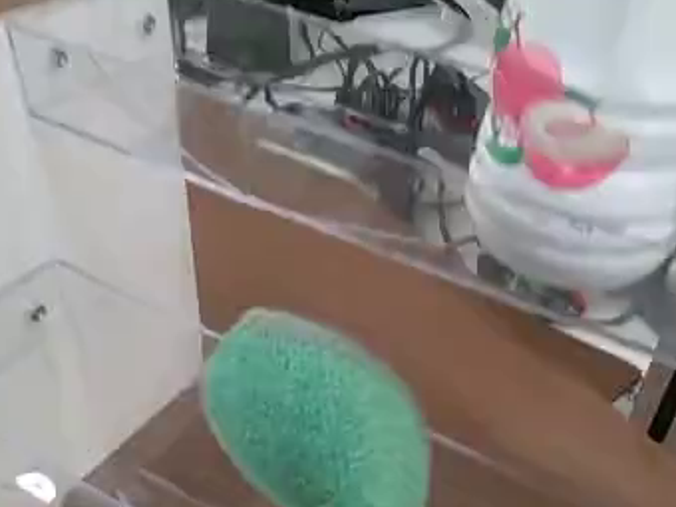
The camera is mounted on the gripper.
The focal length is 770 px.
### What's the distance between pixel x=392, y=307 and pixel x=88, y=257 in meters? Leave out the unit.
0.217

### What is the distance between the camera and pixel x=76, y=82 in meters? Leave out the unit.
0.291

### What is the depth value of pixel x=392, y=307 in meters? Leave out the unit.
0.496

### At what distance from the camera does pixel x=52, y=162 appear in meters? Leave out the unit.
0.300

### What depth does the camera see pixel x=102, y=241 at in meters? Leave out the unit.
0.335

### What's the distance from my viewpoint to pixel x=456, y=376 in meters? Leave out the unit.
0.444

### How much distance separates the camera from pixel x=58, y=297 in meters? Leave out the unit.
0.323

